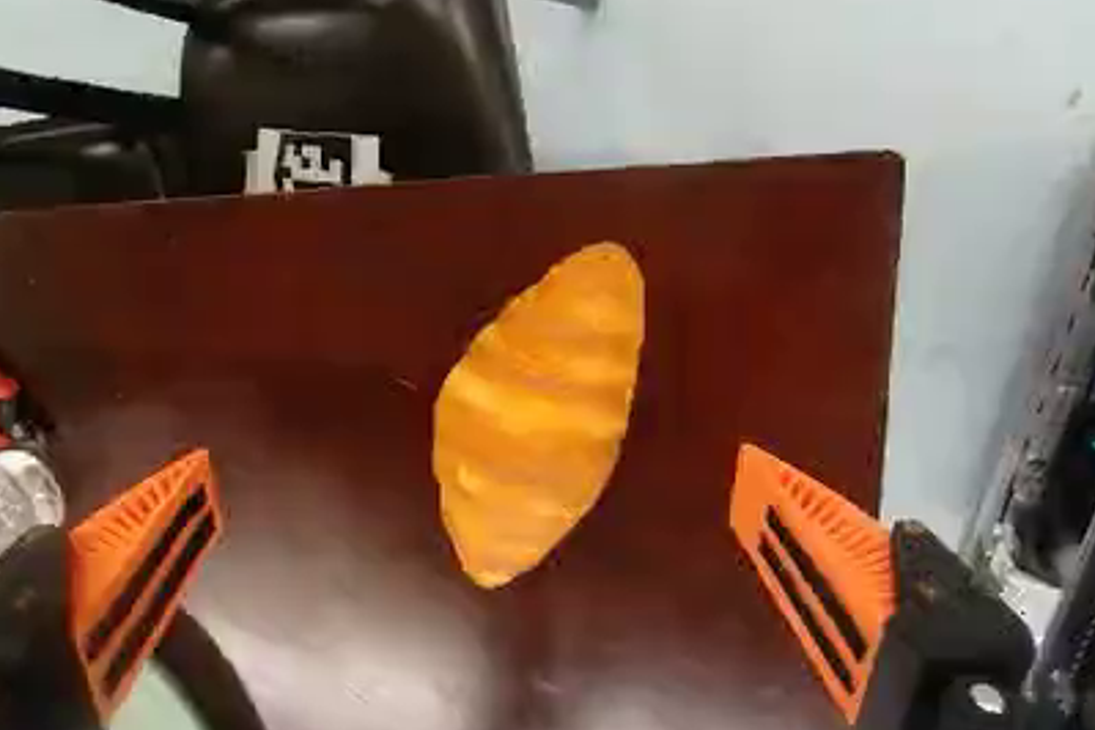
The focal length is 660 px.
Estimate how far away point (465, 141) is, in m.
0.584
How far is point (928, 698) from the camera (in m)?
0.109
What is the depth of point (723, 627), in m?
0.248
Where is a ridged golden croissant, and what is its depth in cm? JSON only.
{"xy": [533, 410], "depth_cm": 21.4}
